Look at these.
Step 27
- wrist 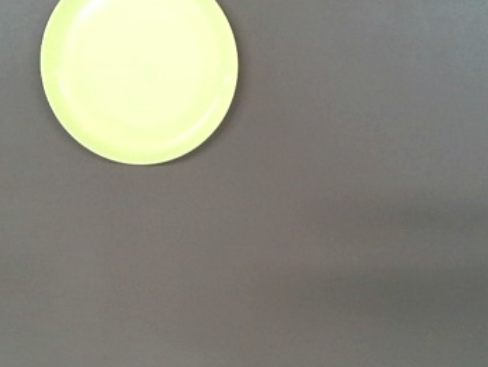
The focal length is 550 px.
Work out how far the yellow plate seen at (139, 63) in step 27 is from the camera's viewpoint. The depth is 51.1cm.
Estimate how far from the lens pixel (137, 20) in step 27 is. That's 50.1cm.
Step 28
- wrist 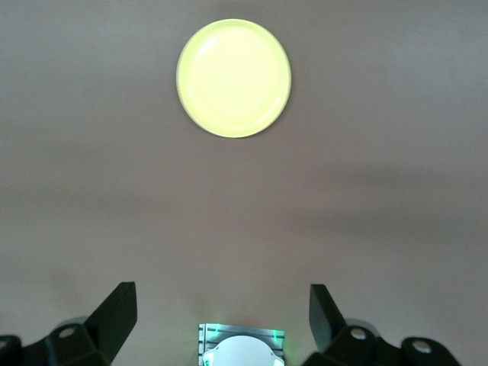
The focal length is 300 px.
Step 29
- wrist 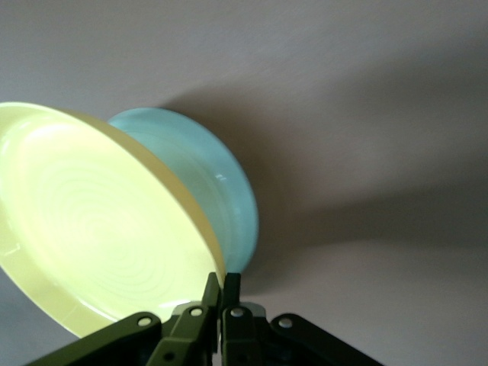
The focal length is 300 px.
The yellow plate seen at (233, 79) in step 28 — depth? Maybe 49.0cm.
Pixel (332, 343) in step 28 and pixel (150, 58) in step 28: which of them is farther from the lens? Pixel (150, 58) in step 28 is farther.
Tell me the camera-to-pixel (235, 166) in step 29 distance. Close to 22.0cm.
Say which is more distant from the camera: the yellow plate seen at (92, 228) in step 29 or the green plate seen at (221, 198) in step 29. The green plate lies farther out.
